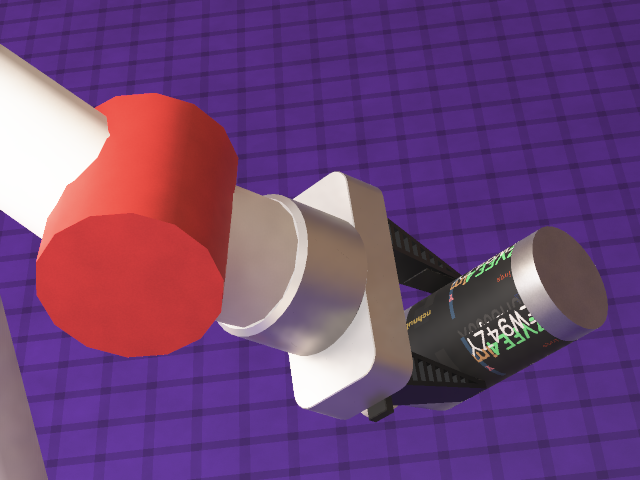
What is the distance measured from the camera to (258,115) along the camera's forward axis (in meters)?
1.789

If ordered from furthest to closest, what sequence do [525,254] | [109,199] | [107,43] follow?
[107,43] > [525,254] > [109,199]

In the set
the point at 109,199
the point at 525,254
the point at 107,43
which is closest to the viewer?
the point at 109,199

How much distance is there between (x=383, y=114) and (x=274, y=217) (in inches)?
37.15

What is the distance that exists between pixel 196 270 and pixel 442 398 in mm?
209

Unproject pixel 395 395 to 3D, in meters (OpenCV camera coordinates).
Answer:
(0.039, 0.080, 0.886)

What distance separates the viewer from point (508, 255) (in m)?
0.912

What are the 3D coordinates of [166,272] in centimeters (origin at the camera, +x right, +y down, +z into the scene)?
(-6.8, 1.4, 76.9)

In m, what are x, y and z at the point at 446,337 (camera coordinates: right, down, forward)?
(0.068, 0.052, 0.927)

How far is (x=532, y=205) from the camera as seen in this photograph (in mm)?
1620

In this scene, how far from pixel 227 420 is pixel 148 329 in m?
0.662

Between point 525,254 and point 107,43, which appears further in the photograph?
point 107,43

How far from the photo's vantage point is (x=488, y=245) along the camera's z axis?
1.582 meters

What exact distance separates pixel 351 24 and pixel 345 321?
1.088m

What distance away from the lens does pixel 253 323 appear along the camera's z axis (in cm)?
84.2

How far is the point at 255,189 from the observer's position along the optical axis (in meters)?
1.690

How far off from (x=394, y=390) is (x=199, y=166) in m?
0.158

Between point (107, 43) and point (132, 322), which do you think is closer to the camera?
point (132, 322)

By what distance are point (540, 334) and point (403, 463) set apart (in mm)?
500

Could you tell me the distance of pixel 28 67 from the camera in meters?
0.816

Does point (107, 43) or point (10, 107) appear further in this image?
point (107, 43)

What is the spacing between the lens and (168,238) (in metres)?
0.757

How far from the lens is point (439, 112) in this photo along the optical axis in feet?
5.759
